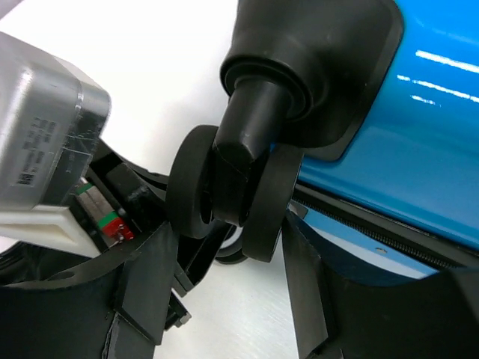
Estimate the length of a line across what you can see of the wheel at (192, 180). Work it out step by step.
Actual size ≈ 1.7 cm
Edge pixels: (168, 179), (207, 182)
Apparent size = √((207 − 168)² + (182 − 179)²) = 39 px
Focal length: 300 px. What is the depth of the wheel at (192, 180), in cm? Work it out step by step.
Depth = focal length × actual size / apparent size = 300 × 1.7 / 39 = 13.1 cm
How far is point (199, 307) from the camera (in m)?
0.279
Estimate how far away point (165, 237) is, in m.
0.109
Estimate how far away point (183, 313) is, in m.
0.172
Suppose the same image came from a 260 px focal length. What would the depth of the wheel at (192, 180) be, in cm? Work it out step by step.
Depth = focal length × actual size / apparent size = 260 × 1.7 / 39 = 11.3 cm
